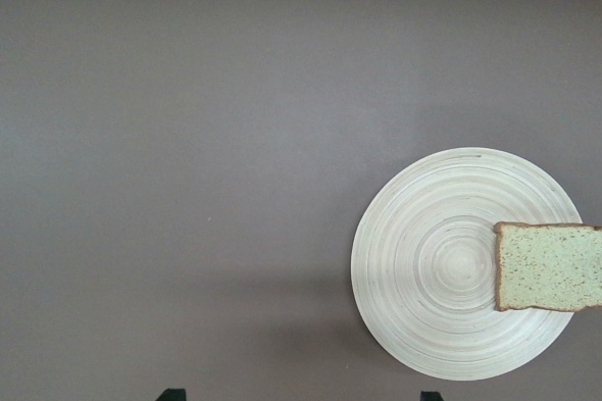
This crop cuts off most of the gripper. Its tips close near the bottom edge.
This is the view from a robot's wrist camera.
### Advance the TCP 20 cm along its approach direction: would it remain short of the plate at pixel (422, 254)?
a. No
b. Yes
b

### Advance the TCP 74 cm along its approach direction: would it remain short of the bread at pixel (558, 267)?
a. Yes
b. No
b

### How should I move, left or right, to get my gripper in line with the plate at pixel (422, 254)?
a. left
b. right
b

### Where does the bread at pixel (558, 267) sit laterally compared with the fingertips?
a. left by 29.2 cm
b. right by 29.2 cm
b

